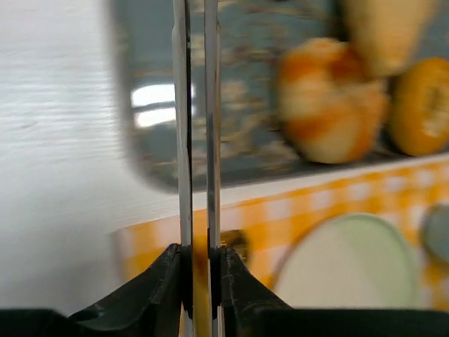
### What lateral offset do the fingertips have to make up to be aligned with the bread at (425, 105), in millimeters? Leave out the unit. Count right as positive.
216

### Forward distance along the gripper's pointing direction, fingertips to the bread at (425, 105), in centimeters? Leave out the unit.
22.3

